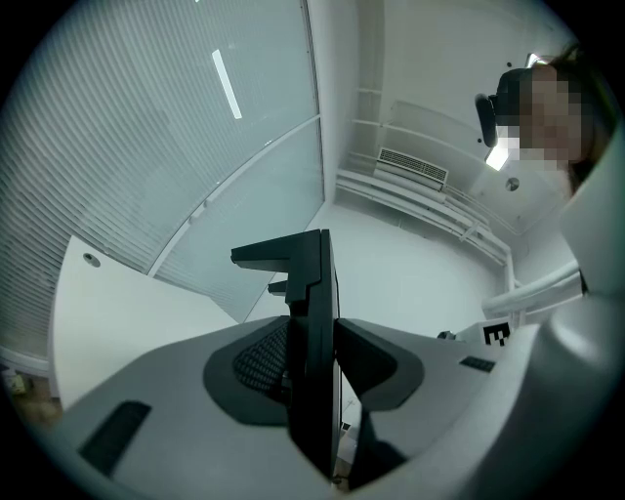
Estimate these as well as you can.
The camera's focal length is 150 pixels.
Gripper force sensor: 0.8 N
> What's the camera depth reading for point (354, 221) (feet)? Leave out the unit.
6.7
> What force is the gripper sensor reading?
0.8 N
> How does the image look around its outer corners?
Black, from the round fisheye view
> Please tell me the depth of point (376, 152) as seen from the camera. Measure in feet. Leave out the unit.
6.1
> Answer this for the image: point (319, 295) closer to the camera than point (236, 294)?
yes
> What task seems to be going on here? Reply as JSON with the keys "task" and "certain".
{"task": "unclear; a gripper is pointed up towards the ceiling and wall, perhaps while being handled or set up", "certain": false}
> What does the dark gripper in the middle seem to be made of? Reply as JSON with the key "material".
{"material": "black plastic, by the look of it"}
